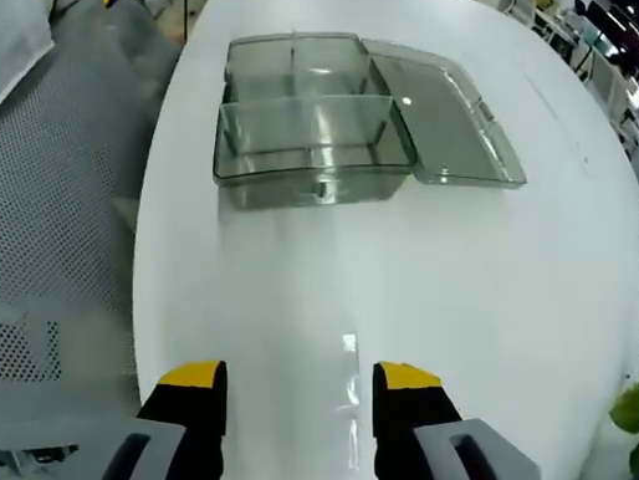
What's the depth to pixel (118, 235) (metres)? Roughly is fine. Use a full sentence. From where the picture was taken, pixel (118, 235) is about 0.17 metres away.
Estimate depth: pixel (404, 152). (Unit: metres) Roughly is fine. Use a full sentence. Pixel (404, 152) sits 0.15 metres from the camera.
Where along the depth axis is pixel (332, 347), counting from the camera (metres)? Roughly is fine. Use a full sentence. Pixel (332, 347) is at a depth of 0.15 metres.
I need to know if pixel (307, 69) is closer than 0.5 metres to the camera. Yes
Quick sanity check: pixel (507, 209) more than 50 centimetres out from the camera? No
